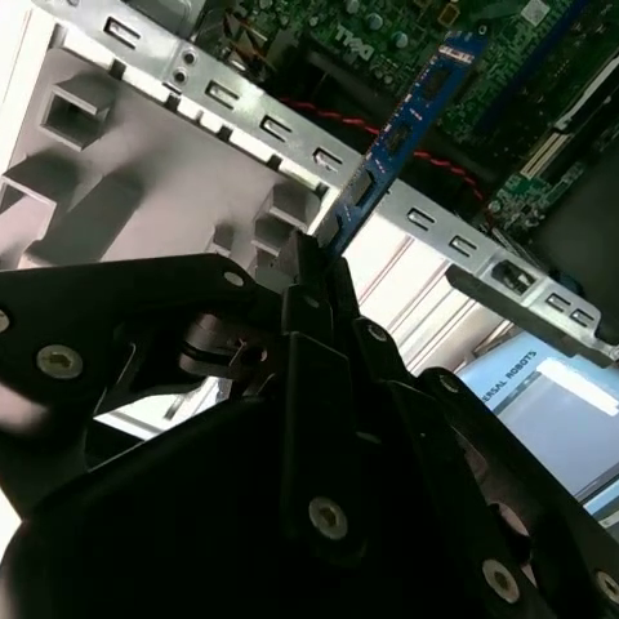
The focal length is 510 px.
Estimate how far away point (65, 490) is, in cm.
6.2
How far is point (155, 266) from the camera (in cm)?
10.7
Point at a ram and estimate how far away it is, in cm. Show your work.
Location: (408, 123)
Edges: (326, 245), (472, 32)
Size in the image = sqrt((472 - 326)^2 + (245 - 32)^2) = 258 px
Physical size: about 6.9 cm
Depth = focal length * physical size / size in the image = 510 * 6.9 / 258 = 13.6 cm
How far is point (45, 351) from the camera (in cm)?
7.6
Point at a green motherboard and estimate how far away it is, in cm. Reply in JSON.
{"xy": [382, 39], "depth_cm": 30.5}
